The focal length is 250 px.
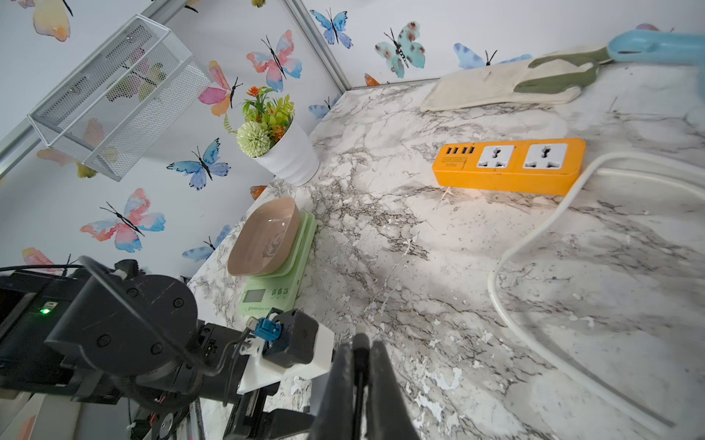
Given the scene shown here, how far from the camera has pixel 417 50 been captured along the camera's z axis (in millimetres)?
542

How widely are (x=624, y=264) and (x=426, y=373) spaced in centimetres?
19.4

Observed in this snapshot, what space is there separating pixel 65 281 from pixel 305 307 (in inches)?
10.10

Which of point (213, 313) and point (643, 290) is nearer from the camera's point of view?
point (643, 290)

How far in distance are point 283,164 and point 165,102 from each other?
9.24 inches

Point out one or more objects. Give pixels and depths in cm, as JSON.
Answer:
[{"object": "electronic scale", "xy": [276, 288], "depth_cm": 41.0}, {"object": "orange power strip", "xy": [508, 168], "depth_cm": 28.2}]

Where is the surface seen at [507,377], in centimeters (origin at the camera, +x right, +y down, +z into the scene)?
(13.2, 12.8, 21.2)

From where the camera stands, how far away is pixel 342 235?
421 millimetres

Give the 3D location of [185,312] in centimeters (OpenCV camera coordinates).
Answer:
(-10.7, 5.5, 15.6)

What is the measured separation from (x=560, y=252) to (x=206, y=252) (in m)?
0.807

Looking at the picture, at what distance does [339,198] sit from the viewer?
483 mm

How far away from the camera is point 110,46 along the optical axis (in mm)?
469

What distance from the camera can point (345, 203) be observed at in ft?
1.522

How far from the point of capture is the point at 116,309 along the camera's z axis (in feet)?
0.459

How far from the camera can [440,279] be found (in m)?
0.290

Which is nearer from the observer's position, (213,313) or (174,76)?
(174,76)

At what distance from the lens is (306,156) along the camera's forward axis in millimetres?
558

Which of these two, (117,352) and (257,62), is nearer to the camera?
(117,352)
